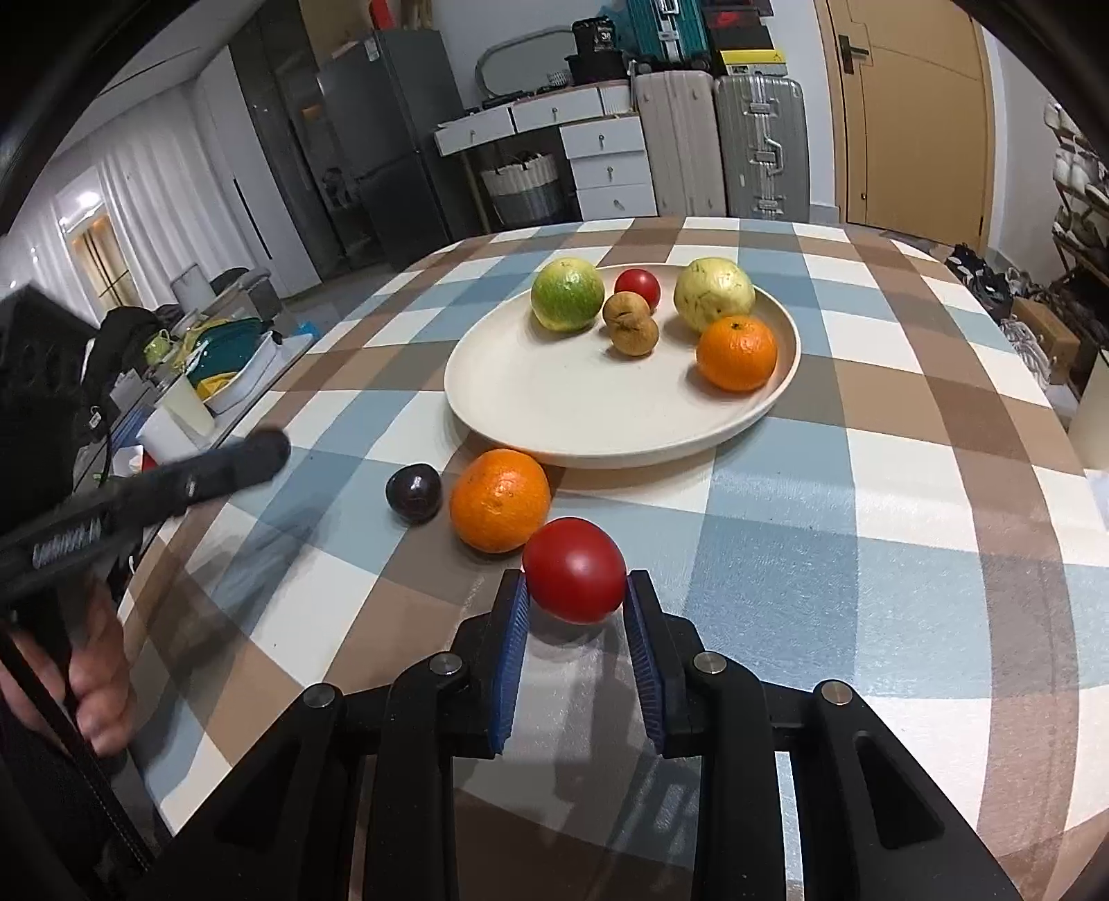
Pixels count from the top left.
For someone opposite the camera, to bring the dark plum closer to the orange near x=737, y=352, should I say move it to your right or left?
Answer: Left
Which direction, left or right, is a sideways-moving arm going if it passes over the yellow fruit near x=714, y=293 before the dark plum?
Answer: Left
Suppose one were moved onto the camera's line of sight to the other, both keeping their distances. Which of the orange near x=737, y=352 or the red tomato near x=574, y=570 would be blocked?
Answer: The orange
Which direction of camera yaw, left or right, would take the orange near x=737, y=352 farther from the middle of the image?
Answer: Left
